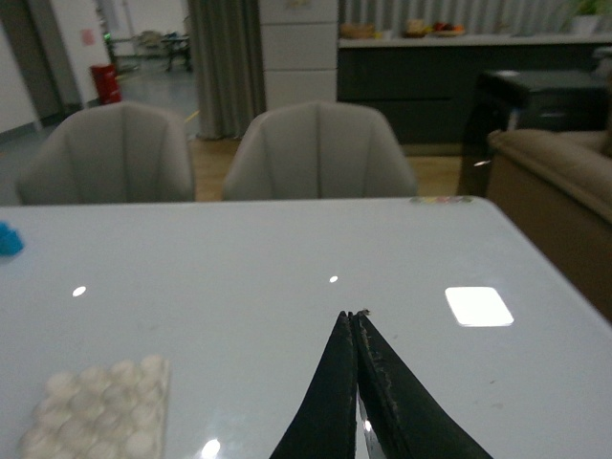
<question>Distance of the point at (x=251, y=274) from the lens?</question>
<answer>63.7 cm</answer>
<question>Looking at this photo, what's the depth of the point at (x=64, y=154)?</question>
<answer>100.7 cm</answer>
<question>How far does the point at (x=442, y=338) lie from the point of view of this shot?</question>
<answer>50.1 cm</answer>
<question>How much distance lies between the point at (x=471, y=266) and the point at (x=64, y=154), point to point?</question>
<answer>103.0 cm</answer>
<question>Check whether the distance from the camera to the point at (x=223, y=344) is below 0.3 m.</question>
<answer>nope</answer>
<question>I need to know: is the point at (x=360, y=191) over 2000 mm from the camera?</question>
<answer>nope</answer>
